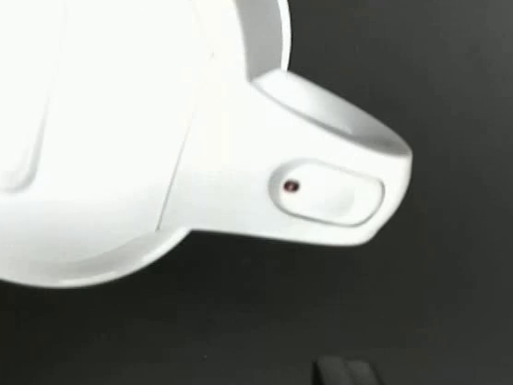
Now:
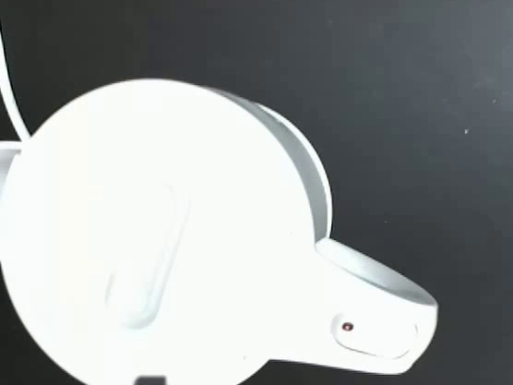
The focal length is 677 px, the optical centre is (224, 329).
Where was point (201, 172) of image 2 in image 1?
out of view
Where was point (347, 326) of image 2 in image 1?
[290, 185]
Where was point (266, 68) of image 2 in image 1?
out of view
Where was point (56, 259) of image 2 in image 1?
out of view
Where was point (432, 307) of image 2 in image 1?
[404, 158]
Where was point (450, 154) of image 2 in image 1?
out of view
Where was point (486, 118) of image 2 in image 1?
out of view
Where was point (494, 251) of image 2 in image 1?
[486, 86]
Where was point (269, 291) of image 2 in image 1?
[186, 138]
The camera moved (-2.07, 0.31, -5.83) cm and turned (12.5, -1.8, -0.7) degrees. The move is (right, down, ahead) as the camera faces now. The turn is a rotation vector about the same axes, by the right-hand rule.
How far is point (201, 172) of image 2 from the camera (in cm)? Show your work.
Same point in image 1: out of view, so can't triangulate
Depth ≈ 24.2 cm
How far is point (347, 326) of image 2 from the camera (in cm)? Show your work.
Same point in image 1: (290, 185)
Lens distortion: small
With the camera's turn undone = (290, 185) rotated by (-12.5, 1.8, 0.7) degrees = (311, 336)
Disparity in x = 311 - 347 = -36 px
Pixels from centre = 311 - 224 = 87 px
Depth = (focal length · move right - pixels from centre · move ahead) / disparity = (677 · (-2.07) - 87 · (-5.83)) / (-36) = (-1401.39 - (-507.21)) / (-36) = -894.18 / (-36) = 24.8 cm
